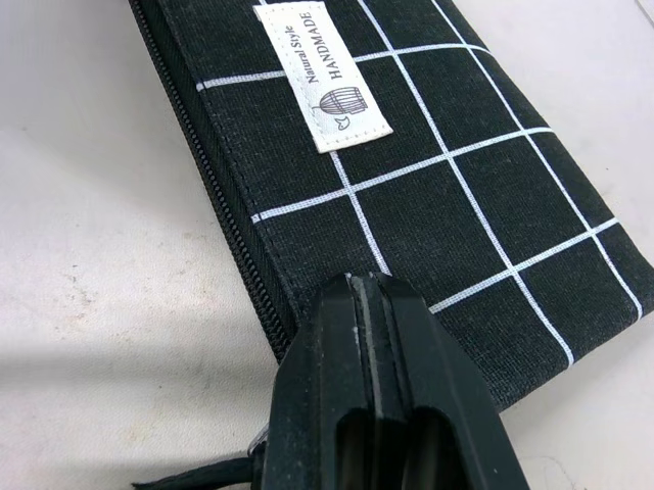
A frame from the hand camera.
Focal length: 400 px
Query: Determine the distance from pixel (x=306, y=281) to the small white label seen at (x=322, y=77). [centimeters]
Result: roughly 6.2 cm
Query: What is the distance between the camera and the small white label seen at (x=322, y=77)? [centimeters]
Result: roughly 11.7 cm
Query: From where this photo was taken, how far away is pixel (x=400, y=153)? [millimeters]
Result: roughly 116 mm
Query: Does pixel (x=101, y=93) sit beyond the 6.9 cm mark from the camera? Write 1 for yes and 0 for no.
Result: 1
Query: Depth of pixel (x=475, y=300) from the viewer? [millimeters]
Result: roughly 104 mm
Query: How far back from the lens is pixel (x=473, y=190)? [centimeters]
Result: roughly 11.9 cm
